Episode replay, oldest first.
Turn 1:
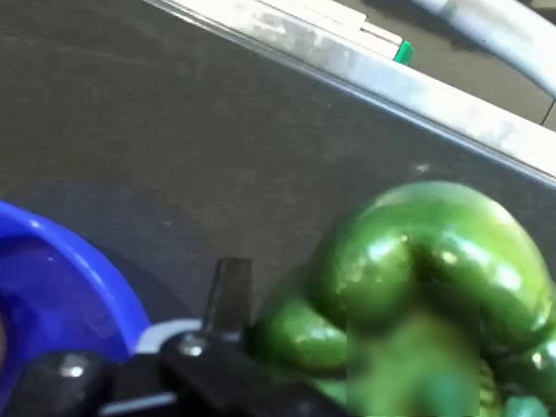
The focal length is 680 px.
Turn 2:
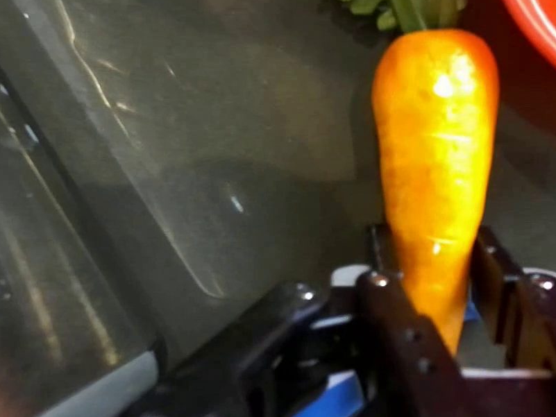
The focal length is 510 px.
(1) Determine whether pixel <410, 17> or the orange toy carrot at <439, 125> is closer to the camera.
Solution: orange toy carrot at <439, 125>
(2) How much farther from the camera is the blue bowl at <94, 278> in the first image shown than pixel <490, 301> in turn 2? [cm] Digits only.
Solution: 6.5
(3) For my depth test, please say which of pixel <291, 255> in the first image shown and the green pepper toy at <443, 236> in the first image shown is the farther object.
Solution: pixel <291, 255> in the first image shown
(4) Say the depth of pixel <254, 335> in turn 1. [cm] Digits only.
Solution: 14.5
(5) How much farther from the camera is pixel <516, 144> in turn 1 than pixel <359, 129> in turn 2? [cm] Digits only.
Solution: 5.2
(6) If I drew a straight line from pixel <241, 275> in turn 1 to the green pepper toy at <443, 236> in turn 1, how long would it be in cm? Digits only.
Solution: 4.5
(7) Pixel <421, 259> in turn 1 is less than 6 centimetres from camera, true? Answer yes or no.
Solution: no
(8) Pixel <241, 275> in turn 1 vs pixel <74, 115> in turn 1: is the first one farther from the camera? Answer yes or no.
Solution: no
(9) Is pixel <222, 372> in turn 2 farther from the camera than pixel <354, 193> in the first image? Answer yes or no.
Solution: no
